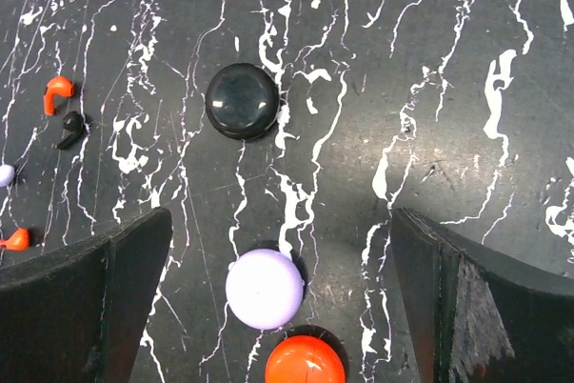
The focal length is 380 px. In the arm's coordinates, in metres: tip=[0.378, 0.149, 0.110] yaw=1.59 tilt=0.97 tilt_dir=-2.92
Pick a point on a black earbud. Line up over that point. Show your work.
Black earbud: pixel (72, 121)
Going straight down, the gripper lands at: (324, 206)
Error right in the image ≈ -0.187 m
Error up in the image ≈ 0.061 m
Image right, in the arm's axes = (cos(yaw), sin(yaw)) = (cos(1.59), sin(1.59)) = (-0.019, 1.000)
Image up, in the arm's axes = (-sin(yaw), cos(yaw)) = (-1.000, -0.019)
Move = error right · image right + error up · image up = -0.187 · (-0.019, 1.000) + 0.061 · (-1.000, -0.019) = (-0.057, -0.188) m
New position = tip + move = (0.378, 0.149) + (-0.057, -0.188) = (0.321, -0.039) m
Distance to move = √((-0.057)² + (-0.188)²) = 0.196 m
Lined up before the move (within 0.02 m)? 0.196 ≥ 0.02, so no
